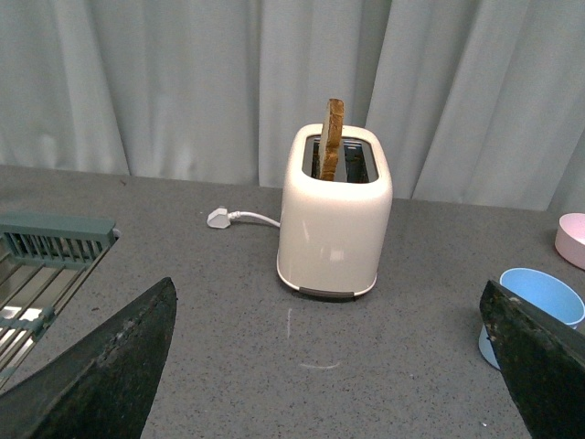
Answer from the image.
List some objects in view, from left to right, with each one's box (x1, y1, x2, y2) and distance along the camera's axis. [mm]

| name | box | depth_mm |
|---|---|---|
| green dish rack | [0, 212, 116, 389] | 596 |
| white toaster | [277, 124, 392, 298] | 419 |
| bread slice | [319, 99, 344, 181] | 393 |
| blue cup | [479, 268, 585, 369] | 407 |

